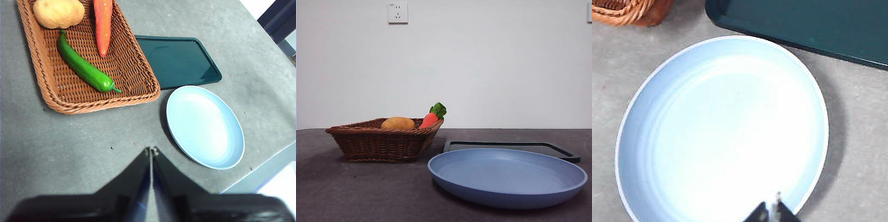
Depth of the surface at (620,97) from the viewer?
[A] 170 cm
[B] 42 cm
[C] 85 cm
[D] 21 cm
[B]
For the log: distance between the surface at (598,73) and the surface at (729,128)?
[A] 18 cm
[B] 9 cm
[A]
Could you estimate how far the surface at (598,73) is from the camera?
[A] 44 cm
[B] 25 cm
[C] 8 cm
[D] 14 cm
[A]
